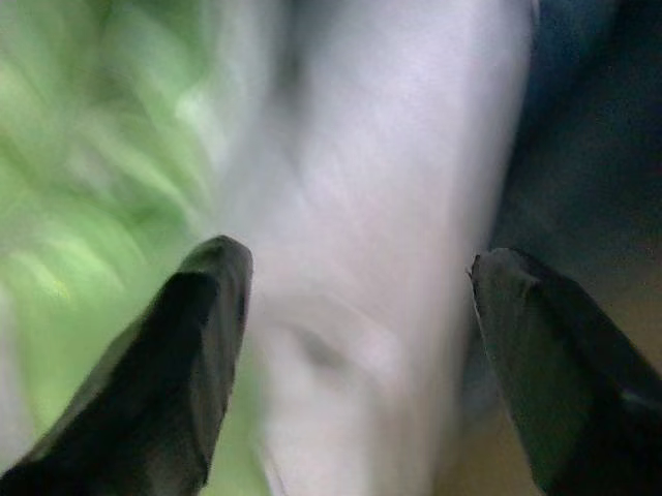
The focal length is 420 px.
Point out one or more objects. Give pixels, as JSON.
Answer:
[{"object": "white cover", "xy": [383, 185]}]

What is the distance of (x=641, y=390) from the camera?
0.058m

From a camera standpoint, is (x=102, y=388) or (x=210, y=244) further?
(x=210, y=244)

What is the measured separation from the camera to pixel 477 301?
0.104 m

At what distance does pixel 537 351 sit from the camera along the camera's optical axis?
0.073 metres

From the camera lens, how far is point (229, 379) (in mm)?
86

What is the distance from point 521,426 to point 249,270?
0.225 feet

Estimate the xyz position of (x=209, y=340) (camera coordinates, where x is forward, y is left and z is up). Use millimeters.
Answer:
(69, 20, -16)

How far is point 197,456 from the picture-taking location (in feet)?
0.227

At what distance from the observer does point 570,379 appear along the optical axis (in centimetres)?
6.4

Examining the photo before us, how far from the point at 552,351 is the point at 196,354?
5.7cm

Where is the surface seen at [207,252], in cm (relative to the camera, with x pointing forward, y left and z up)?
(8.9, 2.6, -0.2)

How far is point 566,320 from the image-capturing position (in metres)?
0.067

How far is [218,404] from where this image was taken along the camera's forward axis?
78 millimetres
